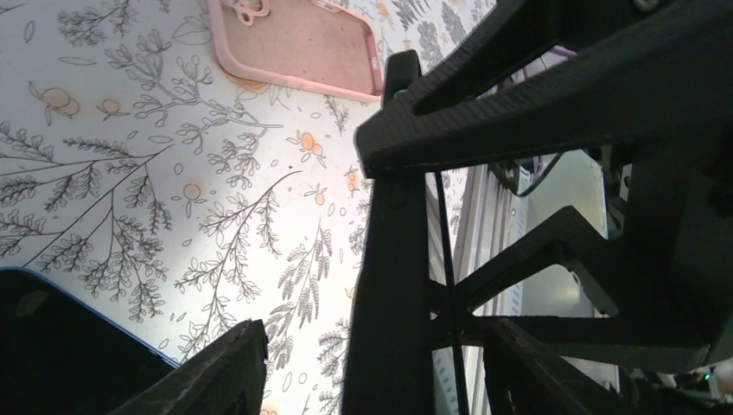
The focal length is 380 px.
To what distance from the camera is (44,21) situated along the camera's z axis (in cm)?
16.7

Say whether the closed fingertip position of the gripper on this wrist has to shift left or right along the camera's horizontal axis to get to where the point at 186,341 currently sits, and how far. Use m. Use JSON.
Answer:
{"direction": "left", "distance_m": 0.092}

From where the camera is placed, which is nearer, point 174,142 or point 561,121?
point 561,121

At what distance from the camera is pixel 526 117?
0.07 meters

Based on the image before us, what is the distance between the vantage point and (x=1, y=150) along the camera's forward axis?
0.15m

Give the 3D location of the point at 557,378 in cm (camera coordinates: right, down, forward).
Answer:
(3.1, 2.8, 6.1)

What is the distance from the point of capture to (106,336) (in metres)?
0.15

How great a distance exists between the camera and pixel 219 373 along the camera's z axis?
0.212 feet

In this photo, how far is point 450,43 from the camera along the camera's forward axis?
475 mm

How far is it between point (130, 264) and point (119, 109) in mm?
77

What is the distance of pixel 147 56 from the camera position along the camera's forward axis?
19.7 cm

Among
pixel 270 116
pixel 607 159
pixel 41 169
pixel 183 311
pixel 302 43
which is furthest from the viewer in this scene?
pixel 302 43

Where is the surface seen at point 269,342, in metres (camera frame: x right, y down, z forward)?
(-0.021, 0.028, 0.078)

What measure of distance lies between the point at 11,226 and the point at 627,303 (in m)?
0.23

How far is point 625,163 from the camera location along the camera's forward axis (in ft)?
0.41

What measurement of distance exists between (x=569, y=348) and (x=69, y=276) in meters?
0.20

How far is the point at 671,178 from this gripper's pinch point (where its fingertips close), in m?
0.10

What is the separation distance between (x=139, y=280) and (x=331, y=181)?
0.14 metres

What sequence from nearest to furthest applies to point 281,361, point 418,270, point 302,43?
1. point 418,270
2. point 281,361
3. point 302,43

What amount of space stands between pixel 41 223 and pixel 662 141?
22.6 cm

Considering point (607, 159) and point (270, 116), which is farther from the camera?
point (270, 116)

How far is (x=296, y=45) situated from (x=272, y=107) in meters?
0.06

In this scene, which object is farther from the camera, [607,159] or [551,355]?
[607,159]

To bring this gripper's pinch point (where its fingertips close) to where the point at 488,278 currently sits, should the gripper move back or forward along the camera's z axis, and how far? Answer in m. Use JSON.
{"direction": "forward", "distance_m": 0.048}

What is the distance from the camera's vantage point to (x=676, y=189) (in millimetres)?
103

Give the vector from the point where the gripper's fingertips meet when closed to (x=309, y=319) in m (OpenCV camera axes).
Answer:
(-0.039, 0.039, 0.147)

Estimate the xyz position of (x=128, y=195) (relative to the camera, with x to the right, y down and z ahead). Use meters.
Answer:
(-0.116, -0.005, 0.179)
